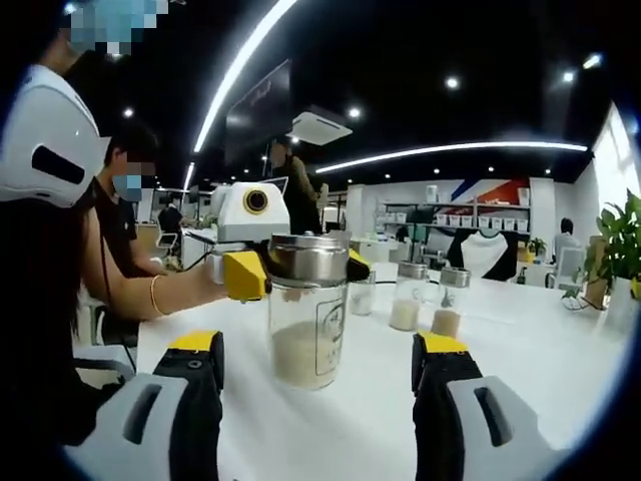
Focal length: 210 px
The range from the camera to pixel x=346, y=184 is 6.08 meters.
The range from the camera to pixel x=235, y=95 is 2.48 meters.
The range from the camera to pixel x=210, y=363 is 0.07 meters.
The range from the camera to pixel x=273, y=360 is 0.11 meters.
The range from the camera to pixel x=239, y=213 is 0.20 meters.
